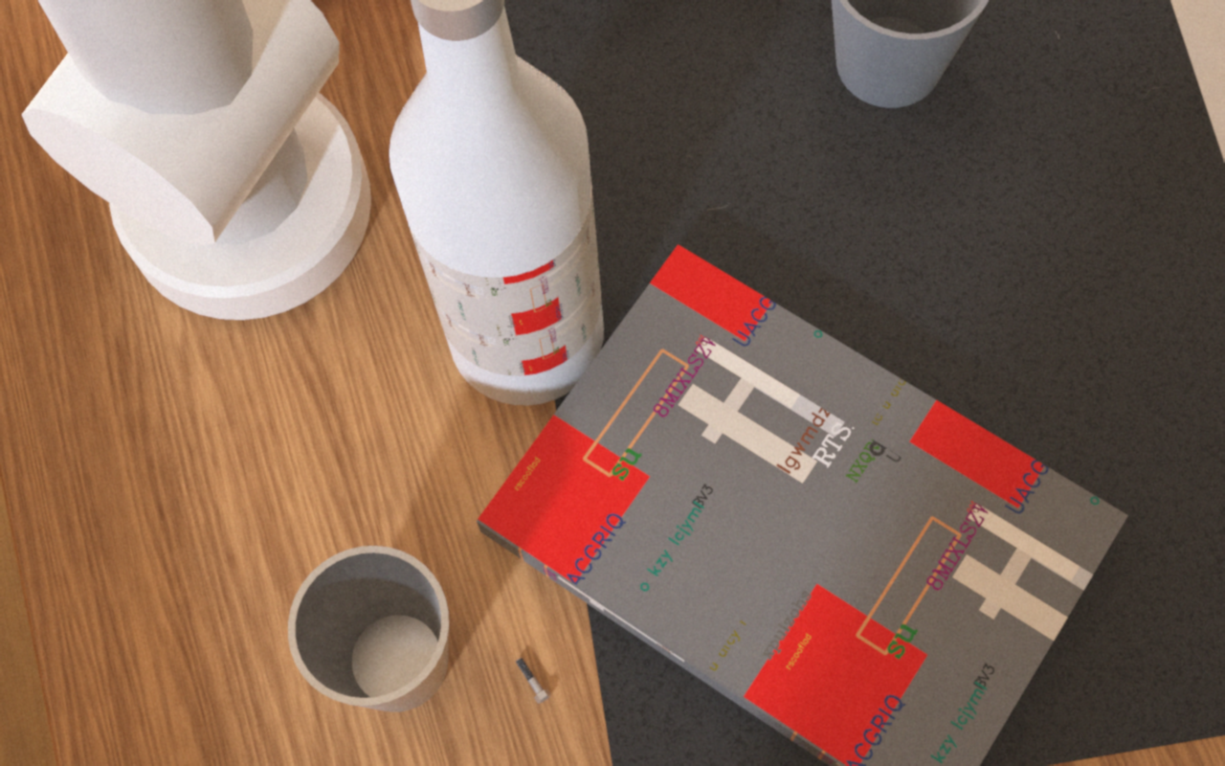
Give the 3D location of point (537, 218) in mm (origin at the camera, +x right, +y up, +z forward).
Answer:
(-28, 61, 605)

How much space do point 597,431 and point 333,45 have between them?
0.691ft

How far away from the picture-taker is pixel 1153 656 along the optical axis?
73.0 cm

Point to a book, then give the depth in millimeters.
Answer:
[802, 527], 735 millimeters

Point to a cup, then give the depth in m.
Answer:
(371,629), 0.740 m

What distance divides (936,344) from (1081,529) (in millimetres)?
114

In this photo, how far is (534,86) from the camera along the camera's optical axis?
582mm

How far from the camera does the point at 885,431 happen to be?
75.0 centimetres

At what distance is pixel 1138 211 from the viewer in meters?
0.807

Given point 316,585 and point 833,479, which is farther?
point 833,479

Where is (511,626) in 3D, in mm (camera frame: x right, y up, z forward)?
(-46, -112, 743)

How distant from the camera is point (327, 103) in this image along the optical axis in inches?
31.65

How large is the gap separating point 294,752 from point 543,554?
5.57 inches

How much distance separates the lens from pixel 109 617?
0.750 metres

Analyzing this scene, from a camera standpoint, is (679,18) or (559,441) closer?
(559,441)

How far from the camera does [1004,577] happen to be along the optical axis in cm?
72.4

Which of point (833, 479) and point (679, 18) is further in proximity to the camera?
point (679, 18)

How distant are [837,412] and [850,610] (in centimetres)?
9.3

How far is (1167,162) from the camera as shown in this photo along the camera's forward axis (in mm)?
816
